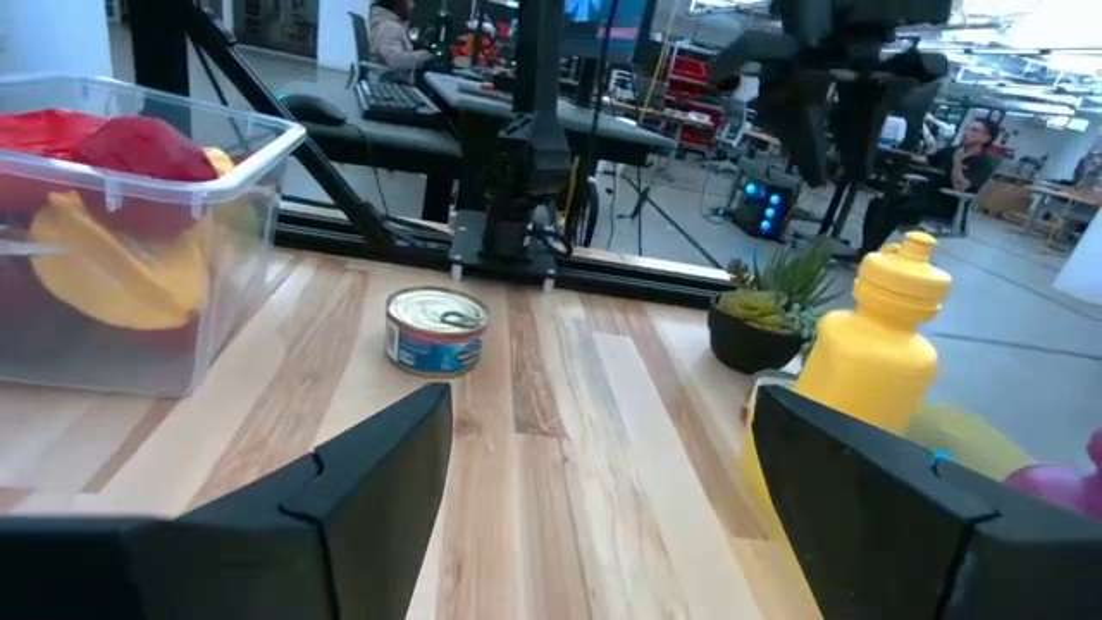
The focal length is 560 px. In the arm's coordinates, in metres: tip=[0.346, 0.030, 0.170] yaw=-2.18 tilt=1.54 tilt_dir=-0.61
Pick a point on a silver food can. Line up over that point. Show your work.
Silver food can: pixel (438, 319)
Spot straight below the gripper: below the image
Gap right in the image ~ -0.081 m
Gap up in the image ~ 0.321 m
Image right, in the arm's axes = (cos(yaw), sin(yaw)) = (cos(-2.18), sin(-2.18)) = (-0.572, -0.820)
Image up, in the arm's axes = (-sin(yaw), cos(yaw)) = (0.820, -0.572)
Move = gap right * image right + gap up * image up = -0.081 * (-0.572, -0.820) + 0.321 * (0.820, -0.572) = (0.310, -0.117) m
Target = tip + move = (0.346, 0.030) + (0.310, -0.117) = (0.656, -0.087) m
Length of the move = sqrt(0.310**2 + (-0.117)**2) = 0.331 m
Already lined up (within 0.02 m)? 0.331 >= 0.02, so no
